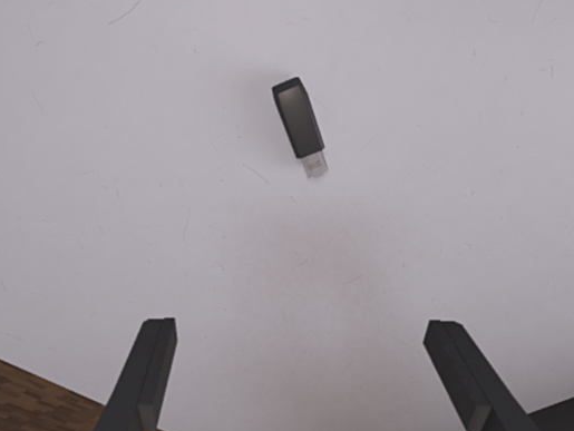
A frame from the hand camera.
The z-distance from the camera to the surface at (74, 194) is 197 mm.
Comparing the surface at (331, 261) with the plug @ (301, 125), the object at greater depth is the surface at (331, 261).
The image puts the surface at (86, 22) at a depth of 150 mm.
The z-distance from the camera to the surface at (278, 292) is 271 mm.
